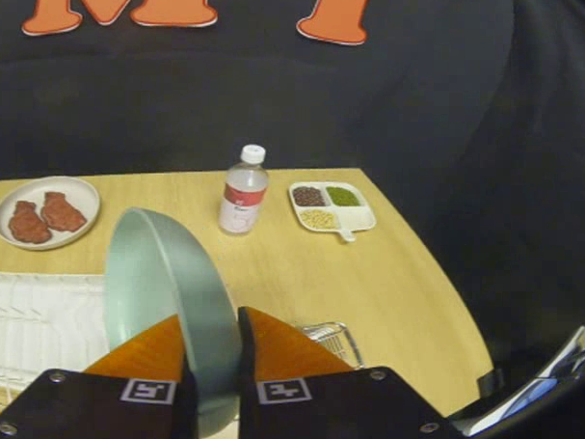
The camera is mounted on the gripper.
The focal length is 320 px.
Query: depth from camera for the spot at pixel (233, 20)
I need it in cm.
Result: 44.8 cm from the camera.
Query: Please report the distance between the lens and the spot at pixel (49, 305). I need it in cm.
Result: Depth: 31.5 cm.
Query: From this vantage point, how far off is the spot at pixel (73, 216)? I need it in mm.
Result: The camera is 433 mm from the spot at pixel (73, 216).
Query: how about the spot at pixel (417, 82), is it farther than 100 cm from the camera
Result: No.
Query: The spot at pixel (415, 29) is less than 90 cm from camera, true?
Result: Yes.
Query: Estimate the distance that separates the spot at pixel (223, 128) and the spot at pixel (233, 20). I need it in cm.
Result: Around 25.5 cm, point to point.
